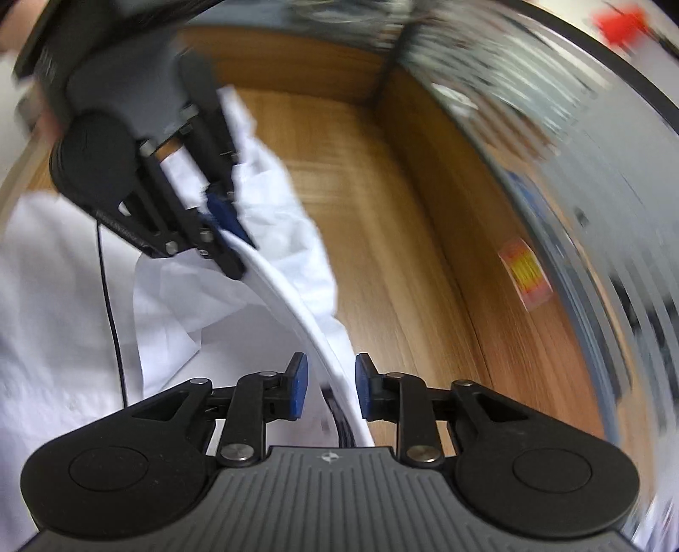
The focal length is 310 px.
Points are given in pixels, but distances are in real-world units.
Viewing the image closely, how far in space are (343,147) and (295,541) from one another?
20.18 inches

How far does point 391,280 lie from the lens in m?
0.361

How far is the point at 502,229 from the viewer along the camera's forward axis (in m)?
0.301

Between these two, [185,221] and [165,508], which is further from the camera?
[185,221]

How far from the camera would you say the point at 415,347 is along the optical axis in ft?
1.066

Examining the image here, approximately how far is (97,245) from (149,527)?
342 millimetres

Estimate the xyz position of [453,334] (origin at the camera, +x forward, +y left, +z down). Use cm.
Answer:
(34.4, -14.6, 5.2)

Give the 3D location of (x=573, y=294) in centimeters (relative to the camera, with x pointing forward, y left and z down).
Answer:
(22.3, -22.2, 0.4)

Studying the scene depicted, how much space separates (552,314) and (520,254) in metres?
0.072

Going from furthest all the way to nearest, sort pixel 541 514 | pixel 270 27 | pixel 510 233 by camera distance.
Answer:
1. pixel 270 27
2. pixel 510 233
3. pixel 541 514

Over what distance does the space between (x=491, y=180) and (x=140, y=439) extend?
375 mm

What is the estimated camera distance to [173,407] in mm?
75

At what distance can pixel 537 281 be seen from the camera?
26.0 cm

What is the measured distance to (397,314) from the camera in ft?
1.113

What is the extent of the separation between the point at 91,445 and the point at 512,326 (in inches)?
13.59

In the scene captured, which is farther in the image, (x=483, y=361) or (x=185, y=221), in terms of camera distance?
(x=483, y=361)

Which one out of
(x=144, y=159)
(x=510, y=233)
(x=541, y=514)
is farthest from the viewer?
(x=510, y=233)

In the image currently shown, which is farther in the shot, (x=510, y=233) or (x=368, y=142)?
(x=368, y=142)

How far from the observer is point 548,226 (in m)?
0.244

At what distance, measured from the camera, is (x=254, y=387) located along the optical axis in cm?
8.7

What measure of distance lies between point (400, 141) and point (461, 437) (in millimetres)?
515

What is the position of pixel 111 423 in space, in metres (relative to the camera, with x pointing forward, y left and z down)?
(0.058, 0.052, 0.032)

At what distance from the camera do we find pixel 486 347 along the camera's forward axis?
326 mm
